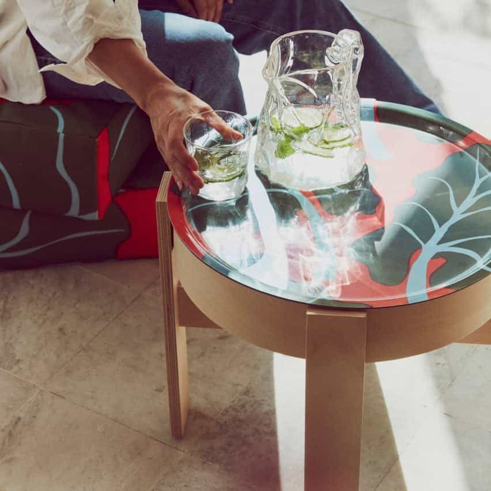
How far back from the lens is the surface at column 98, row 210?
1.75 metres
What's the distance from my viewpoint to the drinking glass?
1.38 metres
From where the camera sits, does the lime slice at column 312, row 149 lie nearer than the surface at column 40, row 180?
yes
